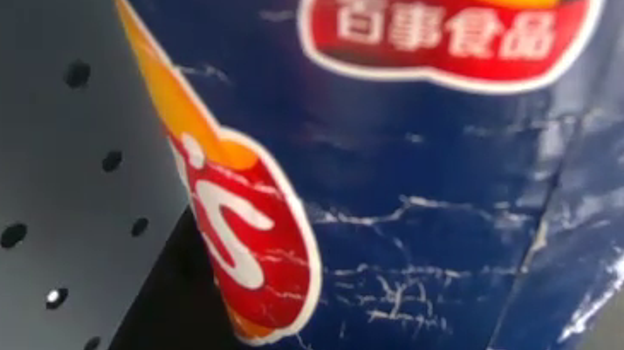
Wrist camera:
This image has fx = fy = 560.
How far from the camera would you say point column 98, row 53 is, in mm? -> 108 mm
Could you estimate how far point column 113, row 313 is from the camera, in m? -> 0.142 m
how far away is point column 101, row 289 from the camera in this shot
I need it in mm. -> 133 mm
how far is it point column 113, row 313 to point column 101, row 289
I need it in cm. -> 1.1 cm
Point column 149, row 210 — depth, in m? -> 0.135 m
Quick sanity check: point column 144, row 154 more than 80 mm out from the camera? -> yes
